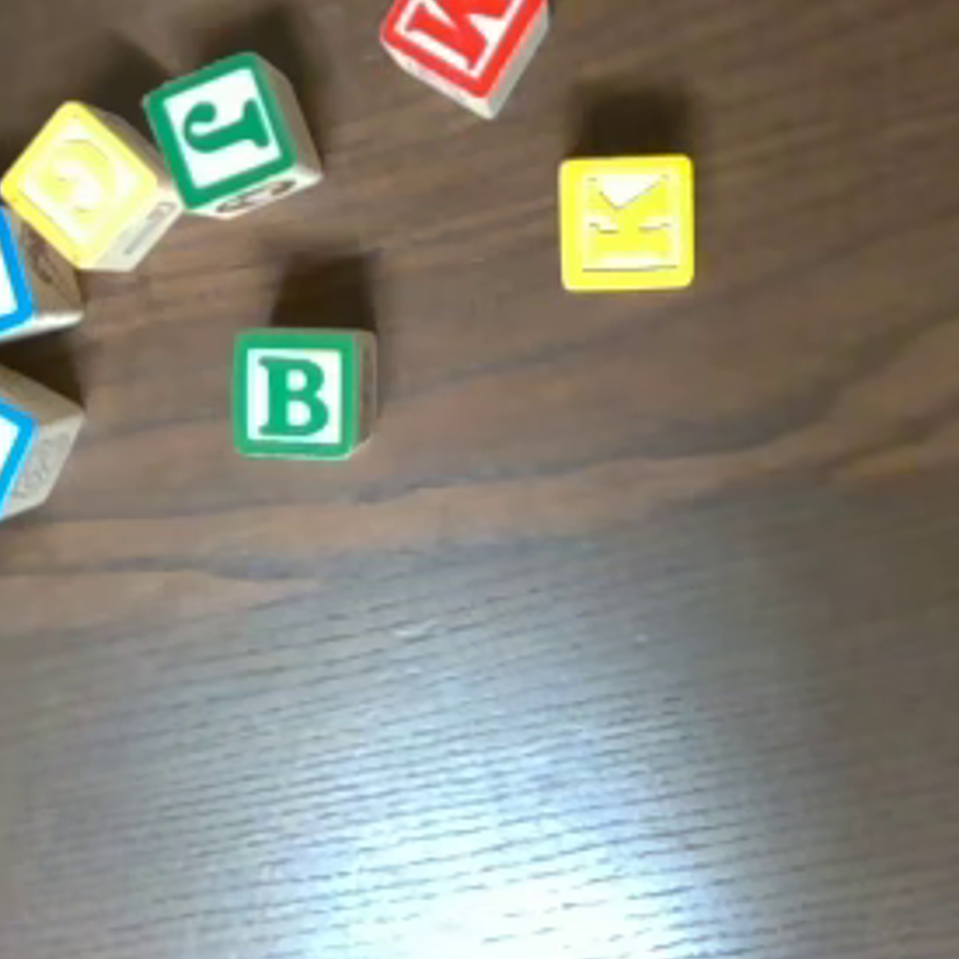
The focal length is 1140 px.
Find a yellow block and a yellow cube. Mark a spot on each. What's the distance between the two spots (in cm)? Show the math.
Yellow block: at (629, 193), depth ≈ 26.2 cm
Yellow cube: at (88, 190), depth ≈ 27.4 cm
Offset across the image ≈ 12.9 cm
Depth offset = 27.4 - 26.2 = 1.2 cm
Straight-line distance = √(offset across the image² + depth offset²) = √(12.9² + 1.2²) = 13.0 cm
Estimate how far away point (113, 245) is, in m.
0.281
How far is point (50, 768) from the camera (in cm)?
32.6
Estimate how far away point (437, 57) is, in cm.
26.3
